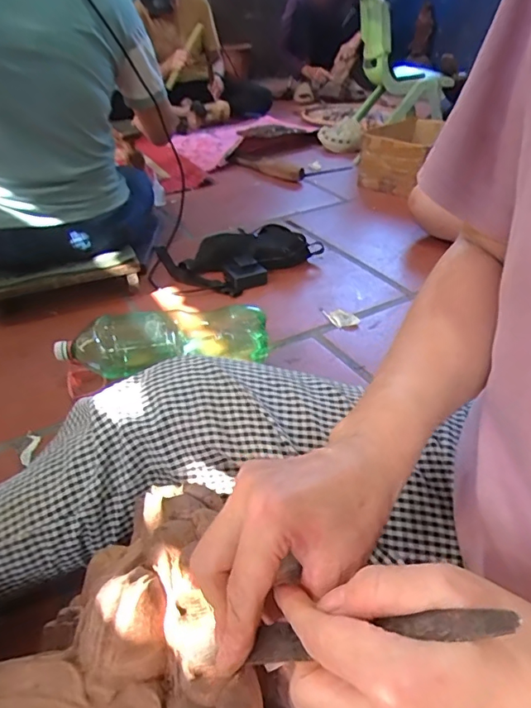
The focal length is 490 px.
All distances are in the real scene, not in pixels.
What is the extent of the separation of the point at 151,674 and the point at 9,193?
2.666ft

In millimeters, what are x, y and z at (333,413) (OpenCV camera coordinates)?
(61, 53, 433)

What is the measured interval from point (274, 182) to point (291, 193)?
92mm

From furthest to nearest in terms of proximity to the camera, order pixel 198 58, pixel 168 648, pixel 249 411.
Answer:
pixel 198 58, pixel 249 411, pixel 168 648

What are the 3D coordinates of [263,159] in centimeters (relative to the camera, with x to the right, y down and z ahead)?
(-0.8, -71.0, 177.4)

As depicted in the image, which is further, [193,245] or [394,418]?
[193,245]

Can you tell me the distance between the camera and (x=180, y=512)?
1.107 feet

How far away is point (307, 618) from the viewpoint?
0.218m

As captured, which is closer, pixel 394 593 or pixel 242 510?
pixel 394 593

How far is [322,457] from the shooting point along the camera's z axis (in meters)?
0.277

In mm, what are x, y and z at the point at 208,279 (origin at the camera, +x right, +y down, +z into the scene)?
(-123, -158, 1042)

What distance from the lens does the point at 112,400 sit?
47.1cm

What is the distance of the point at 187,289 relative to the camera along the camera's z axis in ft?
3.263

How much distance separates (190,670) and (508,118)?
1.177ft

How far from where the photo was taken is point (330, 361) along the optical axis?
33.31 inches

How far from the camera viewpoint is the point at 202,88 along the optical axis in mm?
2320

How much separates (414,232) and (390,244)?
0.105 meters

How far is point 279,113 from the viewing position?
2.482 metres

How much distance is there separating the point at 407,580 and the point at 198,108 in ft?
7.996

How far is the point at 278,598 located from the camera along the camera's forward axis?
0.243m

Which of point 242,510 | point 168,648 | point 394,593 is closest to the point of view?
point 394,593

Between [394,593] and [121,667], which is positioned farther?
[121,667]
